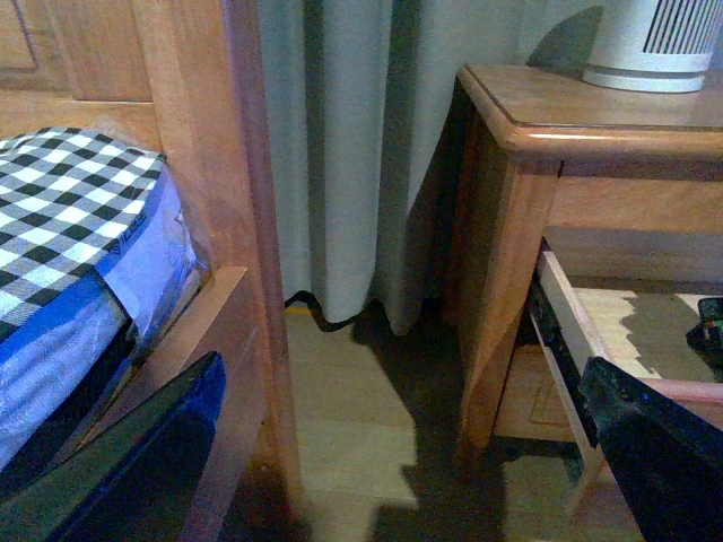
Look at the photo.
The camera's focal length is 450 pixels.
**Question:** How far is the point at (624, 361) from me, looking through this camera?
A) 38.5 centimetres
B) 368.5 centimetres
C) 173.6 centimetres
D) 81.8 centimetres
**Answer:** A)

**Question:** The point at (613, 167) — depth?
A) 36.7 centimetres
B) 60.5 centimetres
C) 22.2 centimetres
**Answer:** A)

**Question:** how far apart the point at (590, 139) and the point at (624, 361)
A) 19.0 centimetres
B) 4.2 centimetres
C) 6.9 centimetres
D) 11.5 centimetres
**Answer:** A)

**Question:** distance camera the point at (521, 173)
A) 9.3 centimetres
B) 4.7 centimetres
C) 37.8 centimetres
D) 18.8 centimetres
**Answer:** C)

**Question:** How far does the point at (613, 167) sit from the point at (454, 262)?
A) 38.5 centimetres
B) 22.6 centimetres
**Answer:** A)

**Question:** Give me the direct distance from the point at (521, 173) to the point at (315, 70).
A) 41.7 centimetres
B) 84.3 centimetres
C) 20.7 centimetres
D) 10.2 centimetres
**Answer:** A)

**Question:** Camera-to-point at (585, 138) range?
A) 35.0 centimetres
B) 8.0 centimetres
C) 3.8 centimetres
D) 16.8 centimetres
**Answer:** A)

